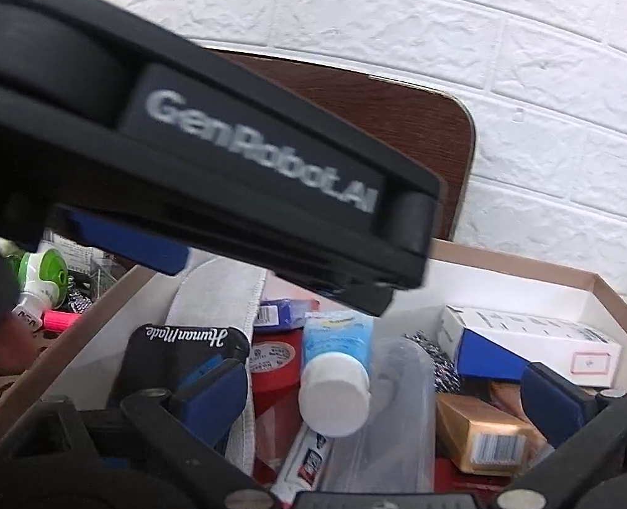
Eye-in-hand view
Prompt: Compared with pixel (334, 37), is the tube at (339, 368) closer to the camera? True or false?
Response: true

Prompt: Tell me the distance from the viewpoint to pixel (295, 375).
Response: Its depth is about 0.224 metres.

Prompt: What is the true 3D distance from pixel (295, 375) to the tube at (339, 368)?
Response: Somewhere around 0.055 metres.

